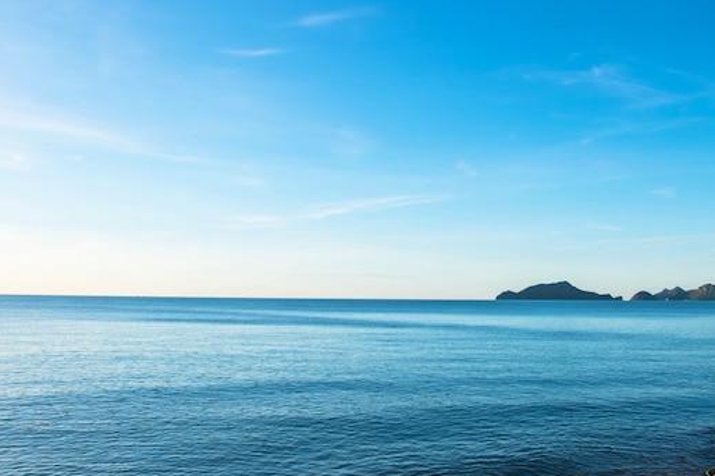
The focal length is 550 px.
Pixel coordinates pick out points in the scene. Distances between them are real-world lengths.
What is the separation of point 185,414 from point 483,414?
24962mm

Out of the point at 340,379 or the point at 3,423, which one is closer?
the point at 3,423

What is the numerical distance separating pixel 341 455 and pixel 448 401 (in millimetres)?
19186

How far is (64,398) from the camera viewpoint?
50.9 metres

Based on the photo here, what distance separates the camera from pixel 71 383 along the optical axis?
194 feet

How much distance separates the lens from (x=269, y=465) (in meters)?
33.3

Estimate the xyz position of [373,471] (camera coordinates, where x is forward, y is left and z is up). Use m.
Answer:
(32.65, -0.93, -13.83)

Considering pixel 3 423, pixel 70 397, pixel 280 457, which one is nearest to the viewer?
pixel 280 457

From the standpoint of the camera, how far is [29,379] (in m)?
60.9

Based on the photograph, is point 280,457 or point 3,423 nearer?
point 280,457

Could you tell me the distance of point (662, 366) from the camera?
79.3 metres

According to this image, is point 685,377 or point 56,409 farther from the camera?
point 685,377

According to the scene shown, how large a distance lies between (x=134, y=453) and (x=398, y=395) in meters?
26.9

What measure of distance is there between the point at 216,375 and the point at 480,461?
40.8m

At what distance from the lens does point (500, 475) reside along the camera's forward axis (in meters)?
32.9

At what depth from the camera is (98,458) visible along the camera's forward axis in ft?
112

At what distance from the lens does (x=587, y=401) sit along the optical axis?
2117 inches

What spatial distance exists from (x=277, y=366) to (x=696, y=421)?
1898 inches

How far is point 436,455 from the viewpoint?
35.7m

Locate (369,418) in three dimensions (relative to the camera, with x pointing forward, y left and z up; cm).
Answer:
(4508, -95, -1477)

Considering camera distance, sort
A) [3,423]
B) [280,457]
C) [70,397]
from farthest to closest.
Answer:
[70,397], [3,423], [280,457]

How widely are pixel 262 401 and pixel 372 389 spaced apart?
13.0 metres

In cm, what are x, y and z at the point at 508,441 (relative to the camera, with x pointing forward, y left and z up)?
(3908, -1060, -1439)
